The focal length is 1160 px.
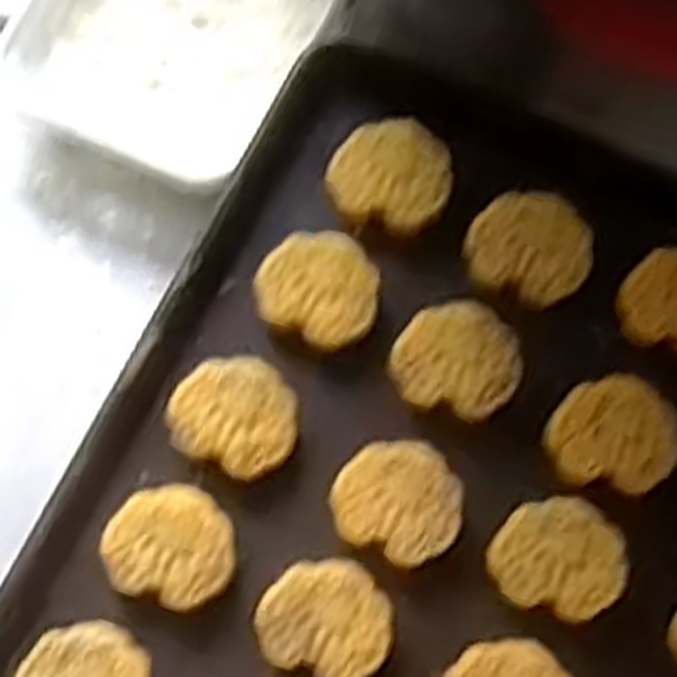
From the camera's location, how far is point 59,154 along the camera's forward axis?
2.207 feet

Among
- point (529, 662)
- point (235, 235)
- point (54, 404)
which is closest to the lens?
point (529, 662)

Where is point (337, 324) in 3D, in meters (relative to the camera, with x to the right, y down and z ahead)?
(0.000, -0.007, 0.572)

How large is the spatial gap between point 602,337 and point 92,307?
0.935 ft

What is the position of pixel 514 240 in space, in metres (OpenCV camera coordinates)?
(0.087, -0.048, 0.577)

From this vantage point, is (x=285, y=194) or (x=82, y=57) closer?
(x=285, y=194)

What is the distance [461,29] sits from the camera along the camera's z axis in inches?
27.14

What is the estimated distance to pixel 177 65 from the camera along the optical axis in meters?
0.659

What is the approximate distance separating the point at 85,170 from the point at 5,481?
0.601 ft

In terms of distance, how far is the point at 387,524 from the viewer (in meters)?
0.545

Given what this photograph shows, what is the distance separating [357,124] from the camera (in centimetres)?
61.3

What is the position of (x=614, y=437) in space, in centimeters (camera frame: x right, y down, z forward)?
(13.1, 4.7, 55.2)

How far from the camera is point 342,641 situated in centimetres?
53.1

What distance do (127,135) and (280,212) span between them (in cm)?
10.1

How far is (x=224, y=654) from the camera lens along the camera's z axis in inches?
21.41

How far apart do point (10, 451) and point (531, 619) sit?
296 mm

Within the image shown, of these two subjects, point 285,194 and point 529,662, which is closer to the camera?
point 529,662

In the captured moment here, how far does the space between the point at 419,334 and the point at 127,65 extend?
239 mm

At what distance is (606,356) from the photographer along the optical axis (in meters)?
0.598

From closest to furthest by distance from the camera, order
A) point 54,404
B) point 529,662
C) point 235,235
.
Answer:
point 529,662
point 235,235
point 54,404

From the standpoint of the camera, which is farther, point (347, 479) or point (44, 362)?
point (44, 362)

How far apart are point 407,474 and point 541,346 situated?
0.351 feet

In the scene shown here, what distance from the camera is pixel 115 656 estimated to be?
0.530 meters
